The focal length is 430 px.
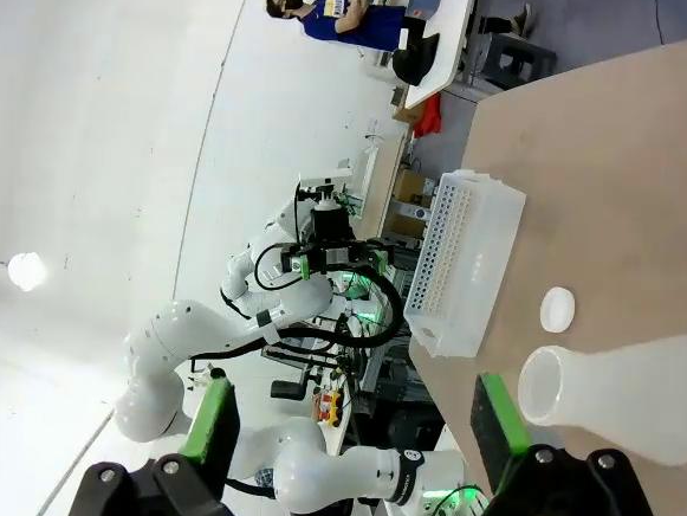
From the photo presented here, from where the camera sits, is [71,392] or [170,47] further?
[170,47]

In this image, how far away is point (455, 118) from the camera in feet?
11.800

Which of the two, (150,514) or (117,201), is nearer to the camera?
(150,514)

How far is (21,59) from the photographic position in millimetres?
3472

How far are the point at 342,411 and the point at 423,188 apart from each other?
230.2 cm

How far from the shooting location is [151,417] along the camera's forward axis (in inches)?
26.25

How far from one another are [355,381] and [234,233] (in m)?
2.819

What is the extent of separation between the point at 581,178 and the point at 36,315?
5.398 metres

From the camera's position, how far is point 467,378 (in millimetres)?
652

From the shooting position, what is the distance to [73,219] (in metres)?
4.075

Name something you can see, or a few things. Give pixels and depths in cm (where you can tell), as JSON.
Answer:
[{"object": "small white cap", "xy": [559, 308], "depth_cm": 45.4}, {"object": "empty frosted conical flask", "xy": [634, 397], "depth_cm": 20.8}, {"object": "white mesh basket", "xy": [462, 263]}]

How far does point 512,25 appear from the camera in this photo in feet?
7.477

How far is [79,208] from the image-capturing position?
4069mm

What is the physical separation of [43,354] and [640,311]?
467.6 centimetres

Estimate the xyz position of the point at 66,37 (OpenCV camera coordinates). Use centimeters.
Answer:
(-309.1, -249.9, 362.7)

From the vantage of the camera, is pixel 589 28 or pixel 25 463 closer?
pixel 589 28

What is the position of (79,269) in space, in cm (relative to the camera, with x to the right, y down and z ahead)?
(-297.1, 11.1, 419.2)

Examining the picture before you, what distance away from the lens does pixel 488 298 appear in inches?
24.64
